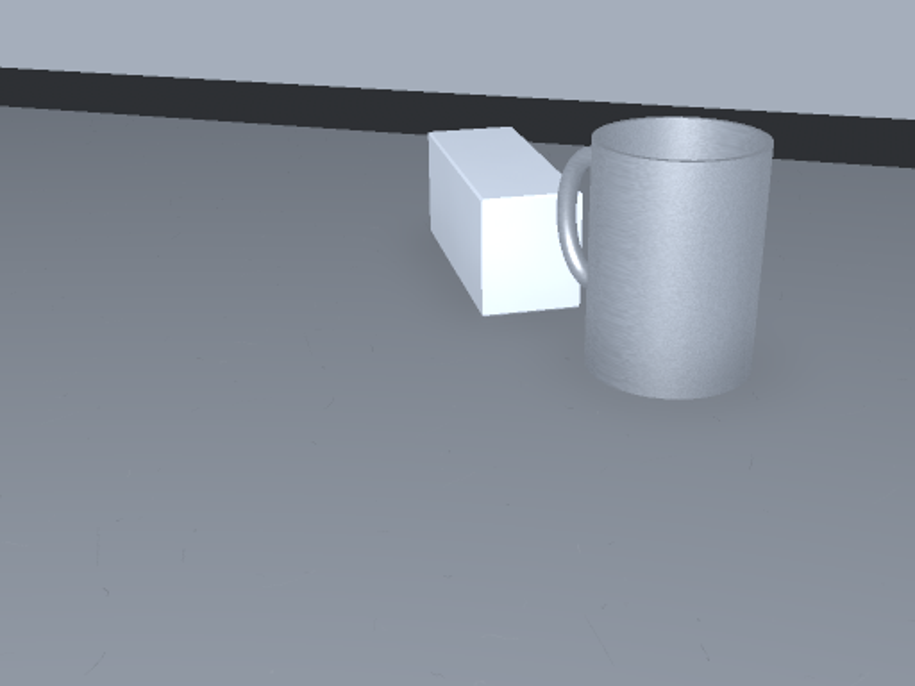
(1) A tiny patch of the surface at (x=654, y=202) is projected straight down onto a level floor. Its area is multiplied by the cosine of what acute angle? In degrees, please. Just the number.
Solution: 90
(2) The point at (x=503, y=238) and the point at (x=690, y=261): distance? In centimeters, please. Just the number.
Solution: 12.6
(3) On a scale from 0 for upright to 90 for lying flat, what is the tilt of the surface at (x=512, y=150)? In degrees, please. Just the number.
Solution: 90
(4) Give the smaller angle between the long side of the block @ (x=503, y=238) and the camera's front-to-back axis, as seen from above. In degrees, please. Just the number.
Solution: 12
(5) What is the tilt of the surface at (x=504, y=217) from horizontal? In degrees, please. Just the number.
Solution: 90
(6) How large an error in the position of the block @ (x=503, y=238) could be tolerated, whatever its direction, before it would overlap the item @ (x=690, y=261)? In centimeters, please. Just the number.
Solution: 0.4
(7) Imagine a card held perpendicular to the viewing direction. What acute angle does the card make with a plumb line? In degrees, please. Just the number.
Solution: 24
